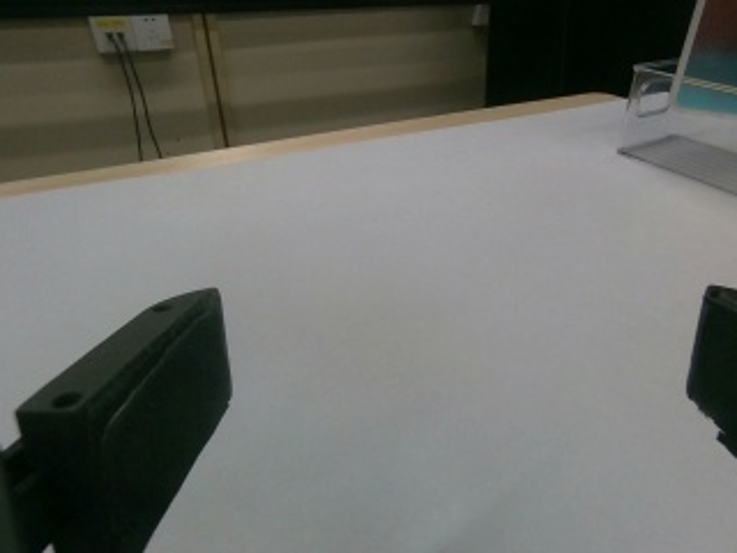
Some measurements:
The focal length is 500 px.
The depth of point (114,114) is 1337 mm.
Between point (415,342) and point (576,243), the one that comes first in depth is point (415,342).
Measured point to point, point (93,526) and point (351,332) are 177 mm apart.
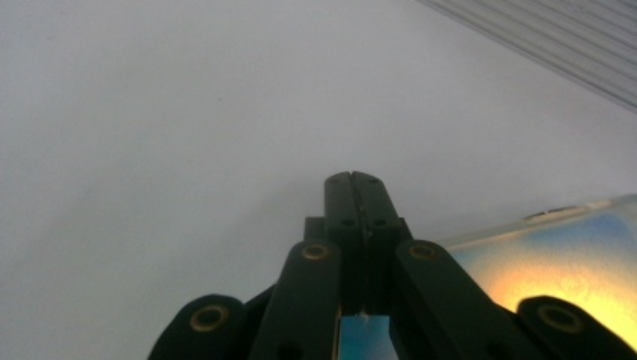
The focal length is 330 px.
The depth of point (120,27) is 136 mm.
Measured point to point, point (125,176) and point (516,168) are 147 mm apart.
